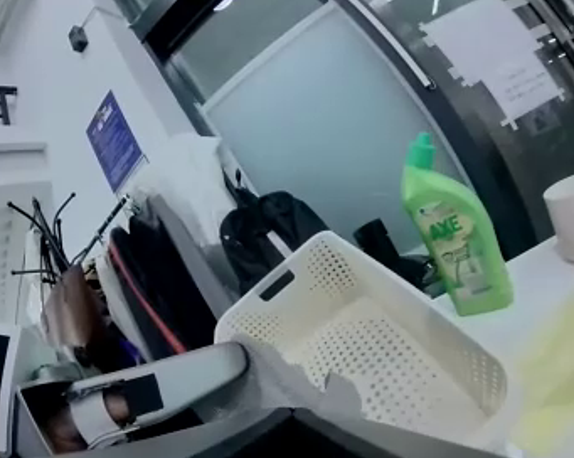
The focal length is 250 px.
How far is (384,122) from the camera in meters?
1.089

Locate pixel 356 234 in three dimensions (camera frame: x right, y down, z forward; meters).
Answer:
(0.093, 0.007, 0.338)

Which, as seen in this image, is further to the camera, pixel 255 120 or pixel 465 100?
pixel 255 120

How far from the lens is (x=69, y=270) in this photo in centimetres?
67.0

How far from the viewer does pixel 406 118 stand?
1.053m

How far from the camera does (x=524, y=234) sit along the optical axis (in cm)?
85.1

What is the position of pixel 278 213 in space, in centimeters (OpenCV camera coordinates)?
(-2.4, -4.6, 72.6)

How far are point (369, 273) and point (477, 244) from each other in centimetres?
13.8

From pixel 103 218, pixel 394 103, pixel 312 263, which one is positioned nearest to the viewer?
pixel 312 263

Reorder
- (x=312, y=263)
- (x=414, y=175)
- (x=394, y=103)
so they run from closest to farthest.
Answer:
1. (x=414, y=175)
2. (x=312, y=263)
3. (x=394, y=103)

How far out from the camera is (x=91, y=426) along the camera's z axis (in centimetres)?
9.7

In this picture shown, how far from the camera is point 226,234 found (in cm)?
67.3

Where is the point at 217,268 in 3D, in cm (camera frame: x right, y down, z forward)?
(-21.6, 12.0, 77.6)

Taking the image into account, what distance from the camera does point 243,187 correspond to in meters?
0.833

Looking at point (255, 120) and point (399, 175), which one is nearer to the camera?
point (399, 175)

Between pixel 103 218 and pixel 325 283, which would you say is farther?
pixel 103 218

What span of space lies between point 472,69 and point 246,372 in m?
1.352

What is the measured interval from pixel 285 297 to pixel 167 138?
93.9 cm

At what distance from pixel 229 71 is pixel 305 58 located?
1.450ft

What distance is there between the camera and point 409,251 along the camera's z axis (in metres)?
1.112

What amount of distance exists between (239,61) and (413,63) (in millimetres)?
894

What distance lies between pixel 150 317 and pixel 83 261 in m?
0.659

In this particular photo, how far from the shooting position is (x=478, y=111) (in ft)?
2.967
